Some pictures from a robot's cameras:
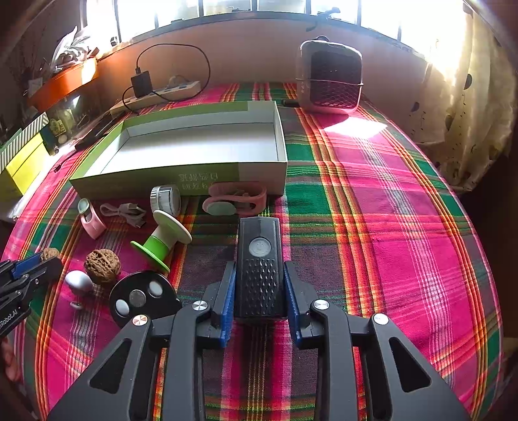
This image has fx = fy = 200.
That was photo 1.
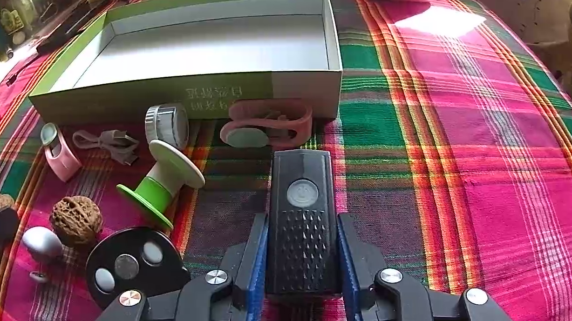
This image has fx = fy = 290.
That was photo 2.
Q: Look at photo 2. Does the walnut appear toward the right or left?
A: left
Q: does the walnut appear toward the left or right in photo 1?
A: left
